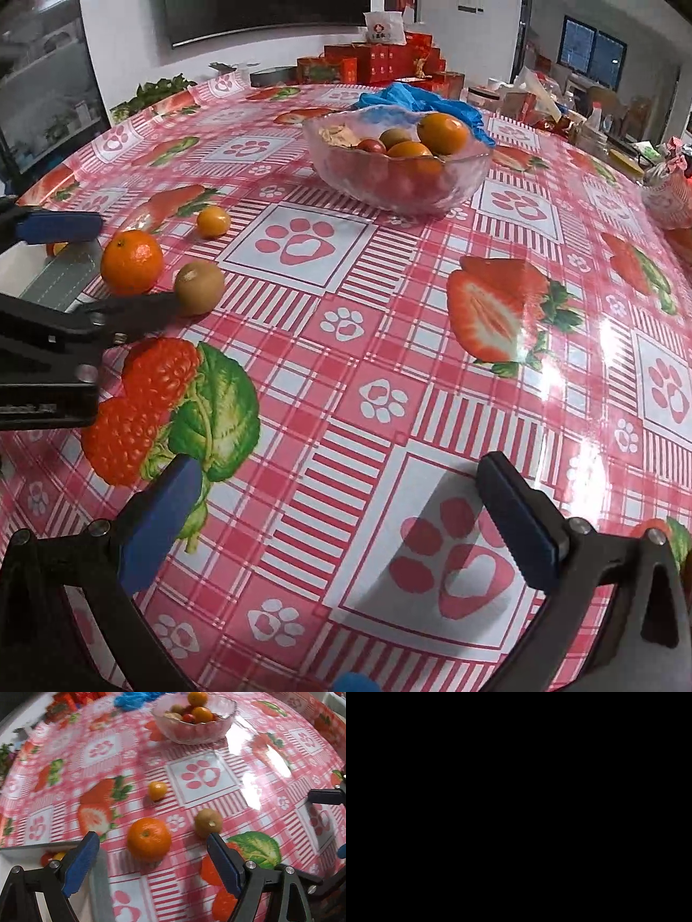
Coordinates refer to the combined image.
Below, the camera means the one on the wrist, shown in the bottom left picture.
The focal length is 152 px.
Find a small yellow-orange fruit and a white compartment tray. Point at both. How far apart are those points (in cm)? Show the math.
Small yellow-orange fruit: pixel (157, 791), depth ≈ 16.0 cm
White compartment tray: pixel (28, 852), depth ≈ 13.5 cm
Gap in the image plane ≈ 18.4 cm
Depth gap = 16.0 - 13.5 = 2.5 cm
Total distance = sqrt(gap in the image plane^2 + depth gap^2) = sqrt(18.4^2 + 2.5^2) = 18.6 cm
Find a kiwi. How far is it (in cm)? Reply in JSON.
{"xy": [208, 823], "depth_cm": 11.9}
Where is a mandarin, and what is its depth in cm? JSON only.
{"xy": [149, 840], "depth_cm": 11.4}
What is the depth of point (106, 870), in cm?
12.8
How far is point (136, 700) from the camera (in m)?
0.311
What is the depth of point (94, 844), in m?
0.103
